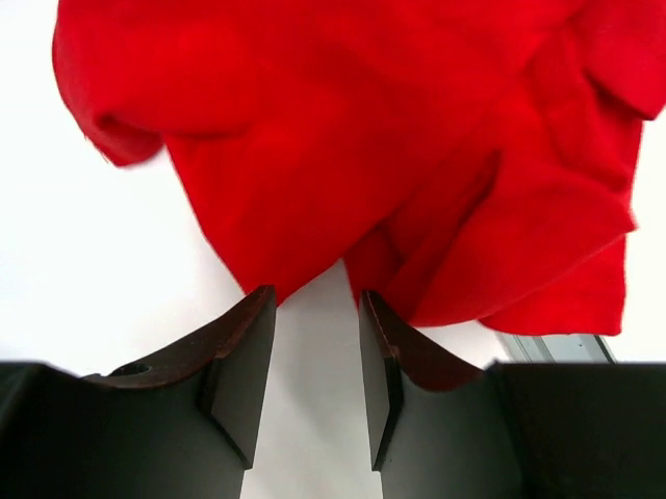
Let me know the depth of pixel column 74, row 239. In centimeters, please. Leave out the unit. 21.9
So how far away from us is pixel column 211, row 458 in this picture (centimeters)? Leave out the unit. 7.7
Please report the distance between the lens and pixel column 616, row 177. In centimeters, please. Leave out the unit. 11.4
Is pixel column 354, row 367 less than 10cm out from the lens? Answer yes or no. No.
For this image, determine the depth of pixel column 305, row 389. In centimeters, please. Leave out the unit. 20.1
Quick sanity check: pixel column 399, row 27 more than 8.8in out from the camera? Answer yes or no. No.
